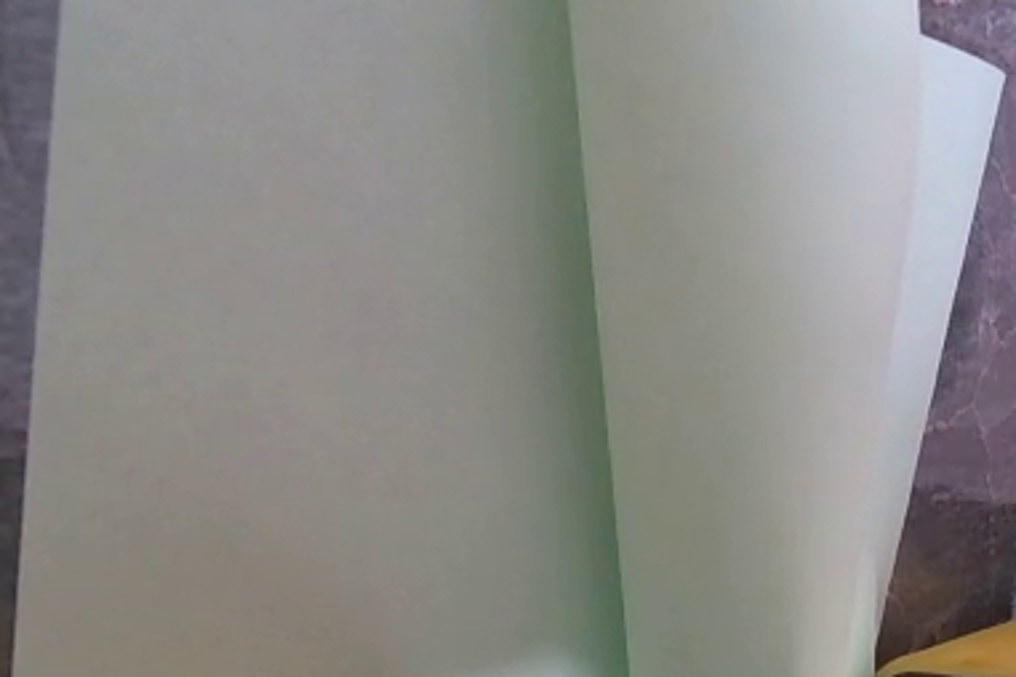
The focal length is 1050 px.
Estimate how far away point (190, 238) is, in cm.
7.1
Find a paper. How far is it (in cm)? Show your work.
Position in the image: (321, 542)
Endpoints: (33, 415), (601, 415)
Size in pixels = 601 - 33 = 568 px
Actual size ≈ 4.6 cm
Distance = focal length × actual size / size in pixels = 1050 × 4.6 / 568 = 8.5 cm
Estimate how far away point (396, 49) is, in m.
0.077
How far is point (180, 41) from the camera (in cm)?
6.7
